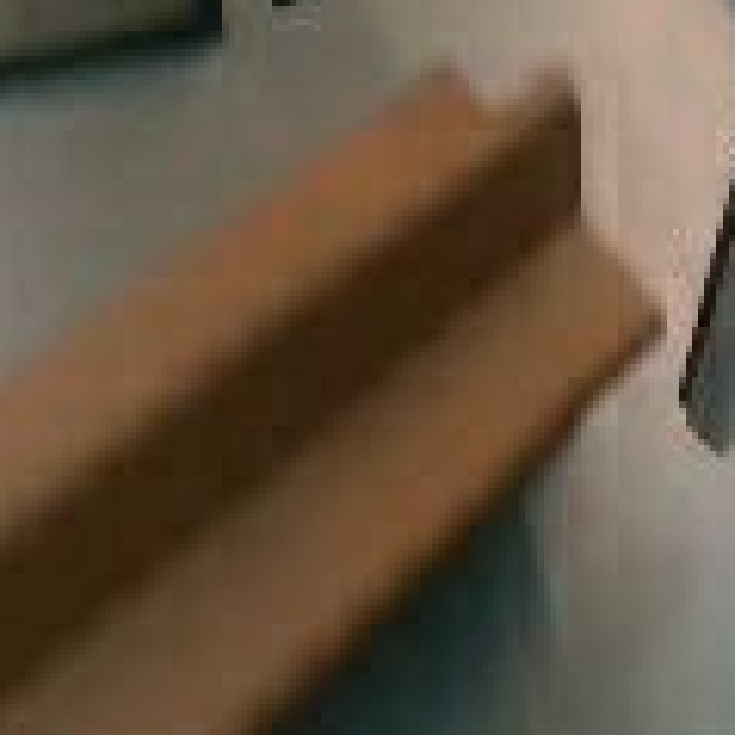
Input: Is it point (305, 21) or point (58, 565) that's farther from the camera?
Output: point (305, 21)
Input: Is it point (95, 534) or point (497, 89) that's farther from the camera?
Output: point (497, 89)
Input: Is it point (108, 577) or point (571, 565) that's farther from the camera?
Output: point (571, 565)
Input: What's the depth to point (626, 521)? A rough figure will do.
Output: about 7 inches
